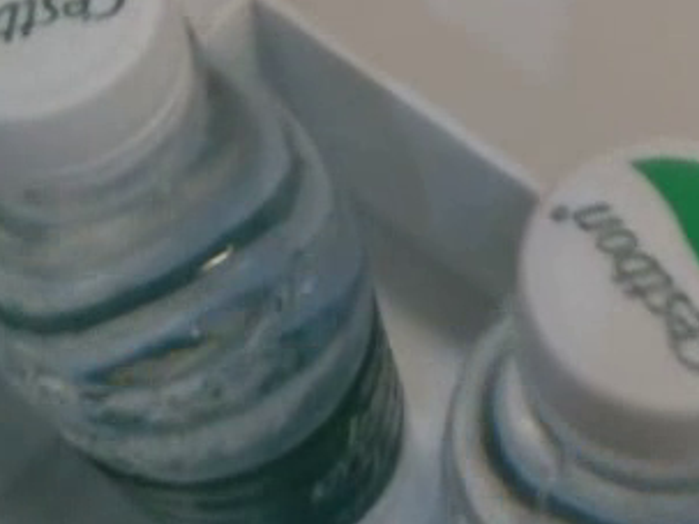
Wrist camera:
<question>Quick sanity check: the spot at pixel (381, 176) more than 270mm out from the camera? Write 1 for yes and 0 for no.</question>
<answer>1</answer>
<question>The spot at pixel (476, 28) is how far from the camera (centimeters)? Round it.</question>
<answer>39cm.</answer>
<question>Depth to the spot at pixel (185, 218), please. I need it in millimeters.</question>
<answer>190mm.</answer>
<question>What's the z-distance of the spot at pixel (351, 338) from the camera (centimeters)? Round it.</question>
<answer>24cm.</answer>
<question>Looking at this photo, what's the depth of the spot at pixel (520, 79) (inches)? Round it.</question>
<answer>15in.</answer>
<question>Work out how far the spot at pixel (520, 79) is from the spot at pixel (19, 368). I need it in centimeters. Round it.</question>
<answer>20cm.</answer>
